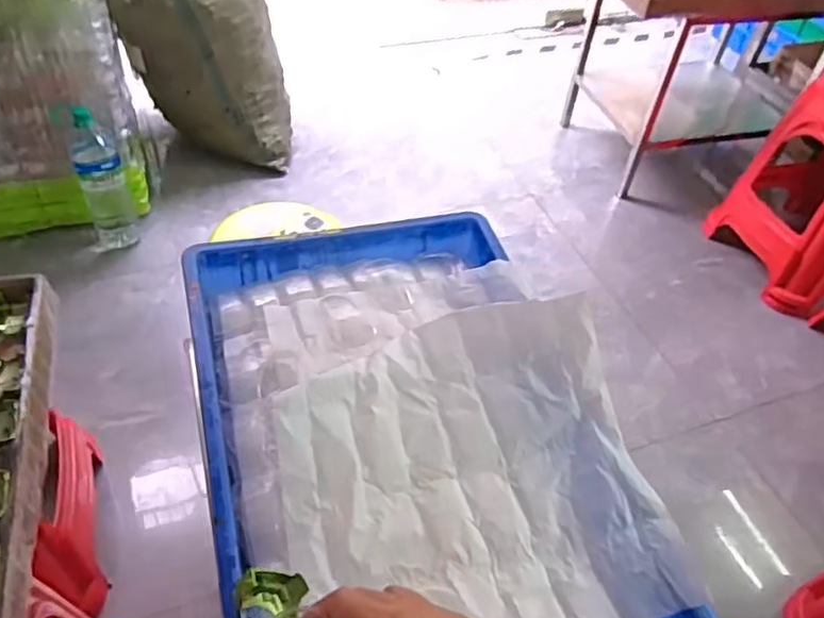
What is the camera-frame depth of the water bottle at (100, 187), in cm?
147.6
